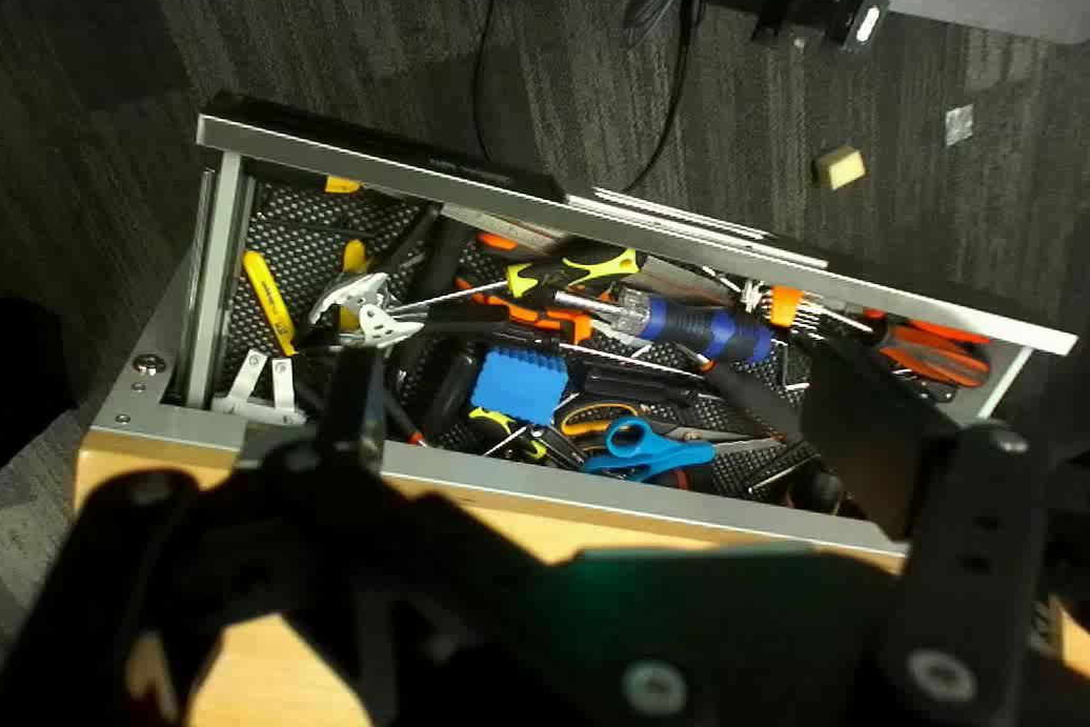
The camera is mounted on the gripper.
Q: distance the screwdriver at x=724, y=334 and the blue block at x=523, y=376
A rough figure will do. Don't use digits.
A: Six inches
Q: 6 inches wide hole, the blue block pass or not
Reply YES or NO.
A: YES
